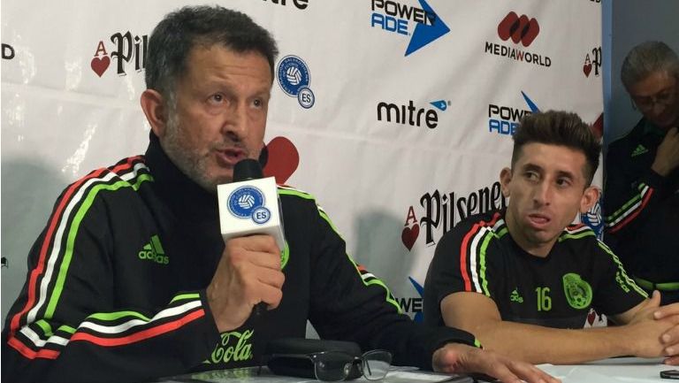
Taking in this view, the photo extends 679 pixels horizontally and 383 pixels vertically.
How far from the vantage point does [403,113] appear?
2.48m

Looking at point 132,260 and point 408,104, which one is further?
point 408,104

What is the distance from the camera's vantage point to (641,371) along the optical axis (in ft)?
4.98

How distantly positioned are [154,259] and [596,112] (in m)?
2.25

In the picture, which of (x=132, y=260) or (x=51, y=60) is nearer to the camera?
(x=132, y=260)

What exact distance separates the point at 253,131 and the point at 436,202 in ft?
4.12

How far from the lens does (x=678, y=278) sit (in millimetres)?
2793

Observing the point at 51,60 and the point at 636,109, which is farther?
the point at 636,109

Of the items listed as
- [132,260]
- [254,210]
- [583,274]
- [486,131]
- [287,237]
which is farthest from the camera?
[486,131]

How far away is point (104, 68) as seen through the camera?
184cm

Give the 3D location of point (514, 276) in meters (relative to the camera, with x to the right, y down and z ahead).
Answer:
(0.44, 0.22, 2.04)

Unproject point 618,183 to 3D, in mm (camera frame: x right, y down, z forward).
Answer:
(1052, -30, 3023)

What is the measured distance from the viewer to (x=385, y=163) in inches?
96.0

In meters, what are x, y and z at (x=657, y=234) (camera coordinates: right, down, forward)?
(1.13, 0.15, 2.86)

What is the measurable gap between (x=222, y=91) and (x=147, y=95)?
18 cm

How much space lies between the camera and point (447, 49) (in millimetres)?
2633

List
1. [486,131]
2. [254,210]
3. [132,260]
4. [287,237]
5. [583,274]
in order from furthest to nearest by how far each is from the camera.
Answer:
[486,131] > [583,274] > [287,237] > [132,260] > [254,210]

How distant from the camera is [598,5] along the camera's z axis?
3186 millimetres

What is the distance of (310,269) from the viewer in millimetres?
1618

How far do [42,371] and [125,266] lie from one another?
253 mm

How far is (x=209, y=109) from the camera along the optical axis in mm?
1438

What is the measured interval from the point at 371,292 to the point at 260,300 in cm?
59

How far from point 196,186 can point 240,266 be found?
398mm
